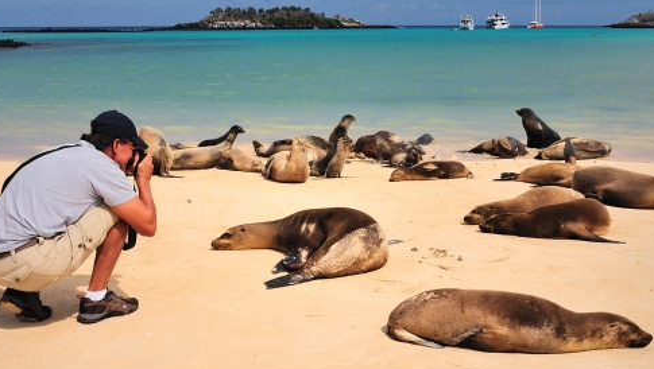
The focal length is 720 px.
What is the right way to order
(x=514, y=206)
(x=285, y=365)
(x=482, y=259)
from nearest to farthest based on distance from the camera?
(x=285, y=365) < (x=482, y=259) < (x=514, y=206)

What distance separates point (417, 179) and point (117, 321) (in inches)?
223

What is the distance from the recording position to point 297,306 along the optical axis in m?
4.53

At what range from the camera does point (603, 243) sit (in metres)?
6.18

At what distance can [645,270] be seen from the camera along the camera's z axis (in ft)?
17.7

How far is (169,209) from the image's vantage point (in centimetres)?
733

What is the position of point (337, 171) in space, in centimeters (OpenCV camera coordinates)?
(15, -18, 968)

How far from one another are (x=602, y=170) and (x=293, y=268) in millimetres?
4369

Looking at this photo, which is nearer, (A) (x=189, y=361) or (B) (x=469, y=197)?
(A) (x=189, y=361)

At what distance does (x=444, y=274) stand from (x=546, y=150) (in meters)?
6.83

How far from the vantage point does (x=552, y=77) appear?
87.6 ft

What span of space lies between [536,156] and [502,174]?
2.25m

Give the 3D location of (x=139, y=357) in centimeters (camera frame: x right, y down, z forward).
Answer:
(-95, 88, 370)

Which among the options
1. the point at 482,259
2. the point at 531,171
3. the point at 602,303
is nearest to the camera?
the point at 602,303

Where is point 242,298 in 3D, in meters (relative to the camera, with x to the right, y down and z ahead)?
(-0.55, 0.73, 4.67)

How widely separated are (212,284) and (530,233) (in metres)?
3.01

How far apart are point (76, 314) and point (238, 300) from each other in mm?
974

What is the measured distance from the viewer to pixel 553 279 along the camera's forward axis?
5.14 m

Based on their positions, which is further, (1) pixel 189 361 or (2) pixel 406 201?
(2) pixel 406 201

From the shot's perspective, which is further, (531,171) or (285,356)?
(531,171)

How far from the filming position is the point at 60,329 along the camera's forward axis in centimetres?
412

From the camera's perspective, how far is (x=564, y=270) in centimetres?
537

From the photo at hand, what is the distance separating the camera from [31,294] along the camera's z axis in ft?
13.6
